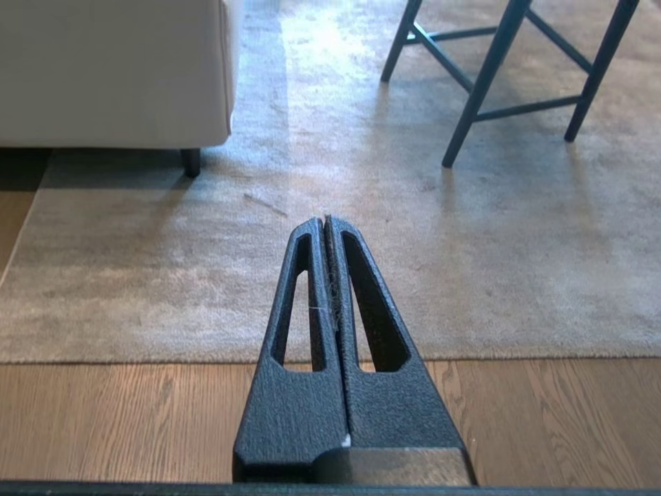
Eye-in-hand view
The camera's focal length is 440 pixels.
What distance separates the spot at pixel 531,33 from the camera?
154.3cm.

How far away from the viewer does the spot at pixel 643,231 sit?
108.3cm.

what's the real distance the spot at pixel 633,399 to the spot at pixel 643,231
42.6cm.

